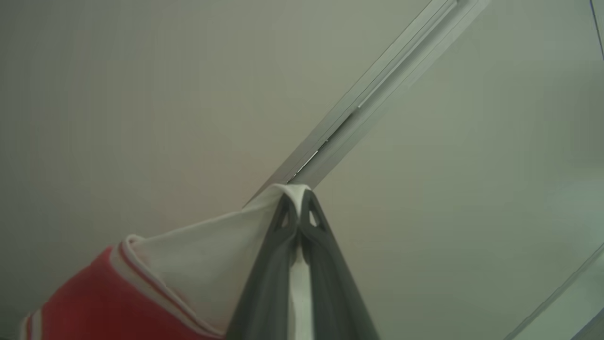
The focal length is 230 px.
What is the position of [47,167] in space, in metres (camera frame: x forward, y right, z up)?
(0.258, -0.302, 0.016)

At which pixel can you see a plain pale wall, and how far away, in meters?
(118,94), 0.253 meters

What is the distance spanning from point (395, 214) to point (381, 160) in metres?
0.120

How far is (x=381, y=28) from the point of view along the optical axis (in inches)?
12.12

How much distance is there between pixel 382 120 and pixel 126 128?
35.5cm

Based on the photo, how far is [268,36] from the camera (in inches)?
10.85

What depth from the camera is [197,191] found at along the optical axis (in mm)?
325

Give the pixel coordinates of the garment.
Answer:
(189,255)

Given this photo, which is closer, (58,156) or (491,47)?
(58,156)

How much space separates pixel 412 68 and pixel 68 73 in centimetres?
43.3

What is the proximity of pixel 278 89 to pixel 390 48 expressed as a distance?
0.563ft

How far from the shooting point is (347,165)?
1.272 ft

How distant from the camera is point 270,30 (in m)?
0.273

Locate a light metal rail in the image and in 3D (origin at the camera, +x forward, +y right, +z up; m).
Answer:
[377, 80], at (0.337, 0.111, 0.149)

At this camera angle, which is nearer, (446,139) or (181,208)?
(181,208)

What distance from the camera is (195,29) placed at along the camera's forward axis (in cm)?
25.1

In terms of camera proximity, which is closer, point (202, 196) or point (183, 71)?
point (183, 71)

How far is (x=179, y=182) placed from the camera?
0.313 metres

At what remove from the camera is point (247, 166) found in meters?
0.334

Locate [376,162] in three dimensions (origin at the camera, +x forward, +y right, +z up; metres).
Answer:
(0.399, 0.128, 0.033)
